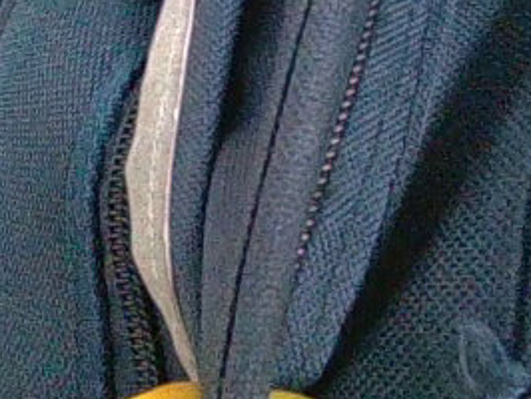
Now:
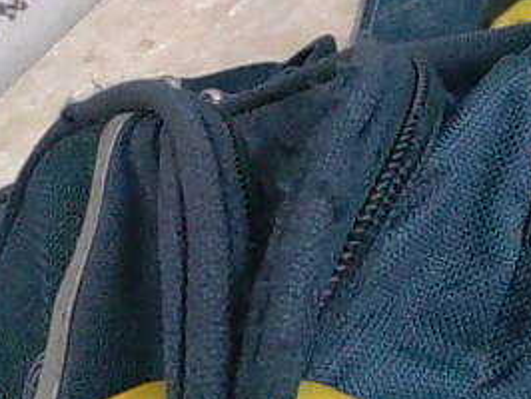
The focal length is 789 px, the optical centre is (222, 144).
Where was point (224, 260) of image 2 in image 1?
moved
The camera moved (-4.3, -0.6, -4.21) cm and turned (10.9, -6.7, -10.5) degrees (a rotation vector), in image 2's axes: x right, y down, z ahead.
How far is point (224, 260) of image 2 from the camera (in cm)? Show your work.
Match in image 1: it moved, so can't triangulate
Depth ≈ 8.8 cm
